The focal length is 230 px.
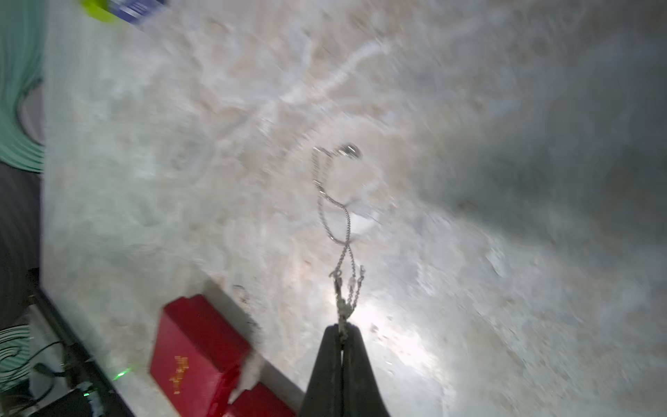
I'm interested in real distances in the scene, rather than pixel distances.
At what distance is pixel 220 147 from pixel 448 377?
23.6 cm

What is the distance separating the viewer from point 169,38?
8.83 inches

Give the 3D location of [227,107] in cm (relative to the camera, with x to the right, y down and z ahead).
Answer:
(-9.7, -7.9, 20.1)

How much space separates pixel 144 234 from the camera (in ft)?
0.892

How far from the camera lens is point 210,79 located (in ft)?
0.675

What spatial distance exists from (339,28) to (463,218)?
137mm

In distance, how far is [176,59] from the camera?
0.223 m

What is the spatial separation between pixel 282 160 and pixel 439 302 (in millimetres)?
142

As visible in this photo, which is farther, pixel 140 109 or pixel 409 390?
pixel 140 109

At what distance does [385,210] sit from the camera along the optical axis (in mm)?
152

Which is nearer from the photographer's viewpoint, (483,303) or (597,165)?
(597,165)

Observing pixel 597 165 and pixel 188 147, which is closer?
pixel 597 165

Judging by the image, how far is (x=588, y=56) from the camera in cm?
10.7

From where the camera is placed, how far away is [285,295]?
0.192 m

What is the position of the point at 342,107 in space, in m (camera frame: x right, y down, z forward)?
(0.002, -0.062, 0.158)

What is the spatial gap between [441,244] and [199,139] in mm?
221

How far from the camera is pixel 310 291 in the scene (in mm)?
182
